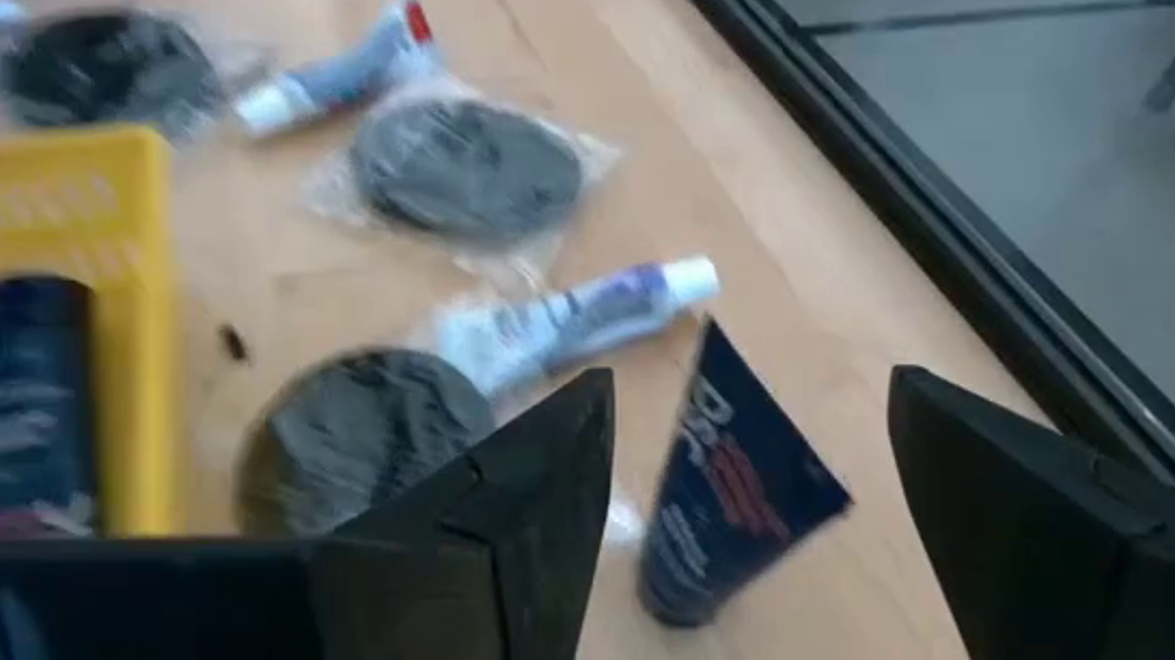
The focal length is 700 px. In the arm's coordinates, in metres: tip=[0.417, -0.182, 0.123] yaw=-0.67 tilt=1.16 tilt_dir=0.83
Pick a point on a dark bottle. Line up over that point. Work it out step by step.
Dark bottle: pixel (44, 473)
Where the gripper would land: (652, 650)
Error right in the image ≈ -0.162 m
Error up in the image ≈ 0.027 m
Image right, in the arm's axes = (cos(yaw), sin(yaw)) = (cos(-0.67), sin(-0.67)) = (0.784, -0.621)
Image up, in the arm's axes = (-sin(yaw), cos(yaw)) = (0.621, 0.784)
Move = error right × image right + error up × image up = -0.162 × (0.784, -0.621) + 0.027 × (0.621, 0.784) = (-0.110, 0.122) m
New position = tip + move = (0.417, -0.182) + (-0.110, 0.122) = (0.307, -0.060) m
Distance to move = √((-0.110)² + 0.122²) = 0.164 m
Lined up already (within 0.02 m)? 0.164 ≥ 0.02, so no
